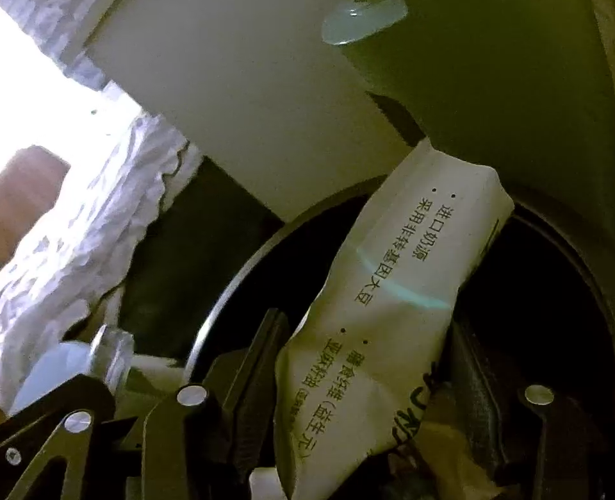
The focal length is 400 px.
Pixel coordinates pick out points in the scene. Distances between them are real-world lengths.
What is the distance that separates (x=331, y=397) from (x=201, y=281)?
0.74m

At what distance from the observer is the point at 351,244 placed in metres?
0.12

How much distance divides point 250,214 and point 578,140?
817 millimetres

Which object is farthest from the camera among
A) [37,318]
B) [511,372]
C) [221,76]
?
[37,318]

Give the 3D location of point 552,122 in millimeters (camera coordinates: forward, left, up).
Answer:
(202, -150, 78)

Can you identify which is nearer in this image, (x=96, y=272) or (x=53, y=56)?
(x=96, y=272)

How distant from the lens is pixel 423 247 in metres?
0.11

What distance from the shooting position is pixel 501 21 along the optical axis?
0.512 feet

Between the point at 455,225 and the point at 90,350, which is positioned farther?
the point at 90,350

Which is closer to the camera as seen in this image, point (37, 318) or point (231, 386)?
point (231, 386)

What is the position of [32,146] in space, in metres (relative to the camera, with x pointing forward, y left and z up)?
(2.350, 2.074, 0.708)

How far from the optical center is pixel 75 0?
58.04 inches

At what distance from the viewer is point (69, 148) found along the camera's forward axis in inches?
97.28

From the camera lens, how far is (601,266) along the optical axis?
126 millimetres

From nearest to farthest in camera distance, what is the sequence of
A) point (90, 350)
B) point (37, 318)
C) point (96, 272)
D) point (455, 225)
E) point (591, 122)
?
point (455, 225) → point (591, 122) → point (90, 350) → point (37, 318) → point (96, 272)

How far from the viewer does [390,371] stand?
3.98 inches

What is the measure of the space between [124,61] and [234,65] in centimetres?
16.3

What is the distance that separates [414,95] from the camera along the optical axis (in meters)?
0.21

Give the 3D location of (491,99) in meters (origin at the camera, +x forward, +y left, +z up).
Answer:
(0.197, -0.103, 0.086)

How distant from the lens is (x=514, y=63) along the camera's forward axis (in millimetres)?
174

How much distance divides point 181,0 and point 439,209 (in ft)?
1.38

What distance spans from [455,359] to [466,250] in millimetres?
31

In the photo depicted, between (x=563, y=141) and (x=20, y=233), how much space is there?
115.08 inches
